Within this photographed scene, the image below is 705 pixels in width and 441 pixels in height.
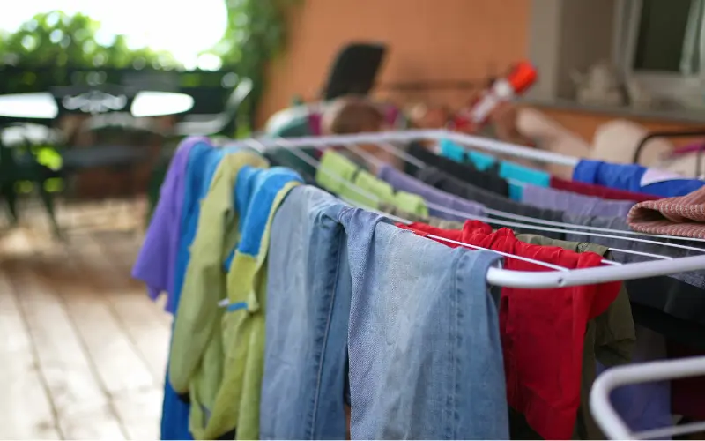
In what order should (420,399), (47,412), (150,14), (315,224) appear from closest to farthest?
(420,399), (315,224), (47,412), (150,14)

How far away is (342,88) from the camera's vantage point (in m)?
5.29

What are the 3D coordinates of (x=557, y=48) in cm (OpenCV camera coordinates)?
(105, -88, 403)

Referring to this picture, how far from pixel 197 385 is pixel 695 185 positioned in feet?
4.04

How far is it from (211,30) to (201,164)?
575 centimetres

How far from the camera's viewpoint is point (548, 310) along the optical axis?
1.10m

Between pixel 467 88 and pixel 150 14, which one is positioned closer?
pixel 467 88

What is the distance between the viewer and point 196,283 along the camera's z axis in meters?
1.83

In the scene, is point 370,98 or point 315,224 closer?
point 315,224

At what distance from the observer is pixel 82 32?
6.62 meters

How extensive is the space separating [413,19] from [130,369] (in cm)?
329

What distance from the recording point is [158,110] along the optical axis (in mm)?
5043

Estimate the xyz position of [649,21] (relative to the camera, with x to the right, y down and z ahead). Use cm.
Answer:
(145, -97, 382)

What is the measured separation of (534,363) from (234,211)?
95 centimetres

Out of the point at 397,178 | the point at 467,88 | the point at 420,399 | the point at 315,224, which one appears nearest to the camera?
the point at 420,399

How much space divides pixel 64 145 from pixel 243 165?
12.7ft

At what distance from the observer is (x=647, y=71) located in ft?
12.7

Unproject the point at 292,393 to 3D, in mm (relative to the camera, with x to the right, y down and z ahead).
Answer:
(-116, 332, 1505)

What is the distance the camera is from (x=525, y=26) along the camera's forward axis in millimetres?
4297

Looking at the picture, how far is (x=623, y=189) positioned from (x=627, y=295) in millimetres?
612

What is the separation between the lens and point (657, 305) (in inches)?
52.2

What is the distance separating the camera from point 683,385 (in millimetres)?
1477

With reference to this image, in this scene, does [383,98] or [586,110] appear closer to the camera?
[586,110]
